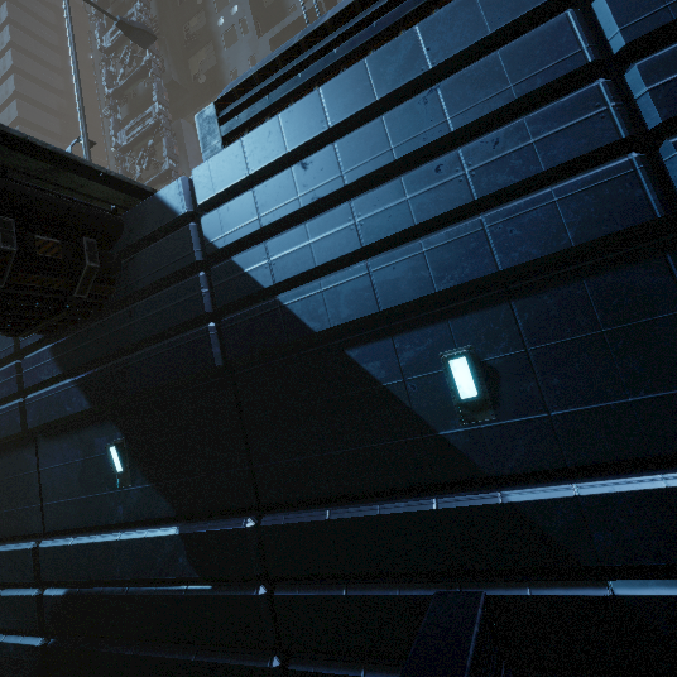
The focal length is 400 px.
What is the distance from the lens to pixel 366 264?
5.47 meters

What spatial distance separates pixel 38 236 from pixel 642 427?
8.65 m

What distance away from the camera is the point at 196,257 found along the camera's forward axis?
6.82 m

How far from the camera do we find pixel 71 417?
8.24 m

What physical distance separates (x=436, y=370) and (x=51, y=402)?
8194 mm

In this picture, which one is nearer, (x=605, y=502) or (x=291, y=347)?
(x=605, y=502)

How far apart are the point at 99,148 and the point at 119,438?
49288 millimetres

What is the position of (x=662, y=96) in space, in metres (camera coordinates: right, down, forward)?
(3.25, -2.45, 4.16)

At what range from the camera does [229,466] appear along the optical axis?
261 inches

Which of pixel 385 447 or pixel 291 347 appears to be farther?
pixel 291 347

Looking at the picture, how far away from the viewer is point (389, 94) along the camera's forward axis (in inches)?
213

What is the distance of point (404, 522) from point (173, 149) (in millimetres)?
26017

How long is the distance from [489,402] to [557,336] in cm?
106

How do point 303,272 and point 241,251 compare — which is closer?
point 303,272

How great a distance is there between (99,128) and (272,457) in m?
54.1

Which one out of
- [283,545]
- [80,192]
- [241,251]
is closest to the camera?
[283,545]

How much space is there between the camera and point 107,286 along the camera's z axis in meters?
7.52

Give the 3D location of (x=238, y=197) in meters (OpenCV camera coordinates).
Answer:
(-1.66, -2.32, 6.45)

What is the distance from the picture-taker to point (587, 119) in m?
4.43

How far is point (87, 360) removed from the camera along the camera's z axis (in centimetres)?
799

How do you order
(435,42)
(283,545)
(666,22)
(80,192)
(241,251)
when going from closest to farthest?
(666,22) → (435,42) → (283,545) → (241,251) → (80,192)

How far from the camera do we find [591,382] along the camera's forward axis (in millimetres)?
4564

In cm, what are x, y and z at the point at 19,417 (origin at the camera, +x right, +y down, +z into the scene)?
(-737, 181, 900)
